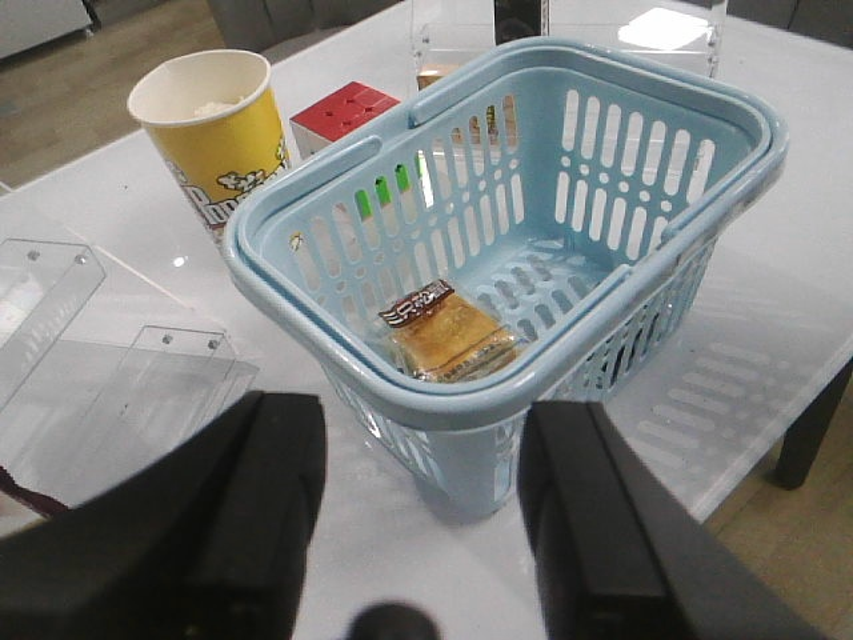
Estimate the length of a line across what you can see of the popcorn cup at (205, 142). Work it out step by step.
Physical size ≈ 10.5 cm
Edge pixels: (169, 167), (274, 98)
Size in the image = sqrt((274 - 169)^2 + (167 - 98)^2) = 126 px
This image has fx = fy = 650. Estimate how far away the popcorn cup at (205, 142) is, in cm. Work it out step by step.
Distance from the camera = focal length * physical size / size in the image = 650 * 10.5 / 126 = 54.2 cm
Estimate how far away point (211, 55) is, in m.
0.579
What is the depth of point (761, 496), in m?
1.139
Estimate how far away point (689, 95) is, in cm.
43.5
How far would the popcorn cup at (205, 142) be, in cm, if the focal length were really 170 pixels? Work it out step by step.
Distance from the camera = focal length * physical size / size in the image = 170 * 10.5 / 126 = 14.2 cm
